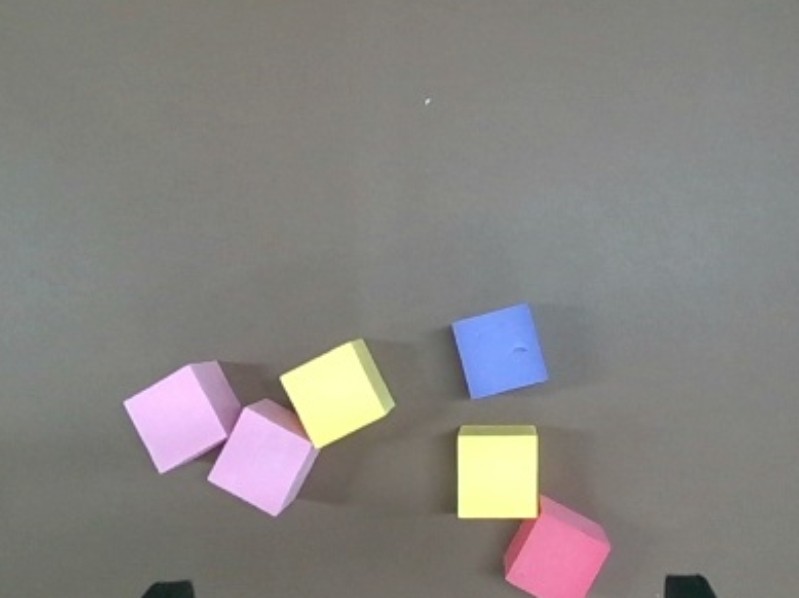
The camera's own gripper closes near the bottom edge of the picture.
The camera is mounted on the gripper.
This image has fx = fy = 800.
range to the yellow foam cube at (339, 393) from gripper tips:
445 millimeters
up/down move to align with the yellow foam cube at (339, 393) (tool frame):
down by 58 millimeters
